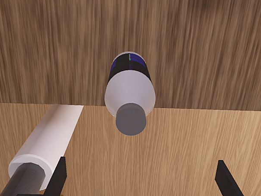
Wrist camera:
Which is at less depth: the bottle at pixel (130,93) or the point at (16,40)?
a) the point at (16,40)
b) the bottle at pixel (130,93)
b) the bottle at pixel (130,93)
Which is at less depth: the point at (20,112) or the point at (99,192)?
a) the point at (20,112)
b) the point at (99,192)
a) the point at (20,112)
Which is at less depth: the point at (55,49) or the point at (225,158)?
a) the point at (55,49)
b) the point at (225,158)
a) the point at (55,49)
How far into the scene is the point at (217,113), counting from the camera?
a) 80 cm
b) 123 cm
b) 123 cm
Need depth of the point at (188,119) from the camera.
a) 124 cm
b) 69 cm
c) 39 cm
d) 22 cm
a) 124 cm
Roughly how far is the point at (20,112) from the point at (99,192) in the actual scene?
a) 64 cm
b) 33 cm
a) 64 cm
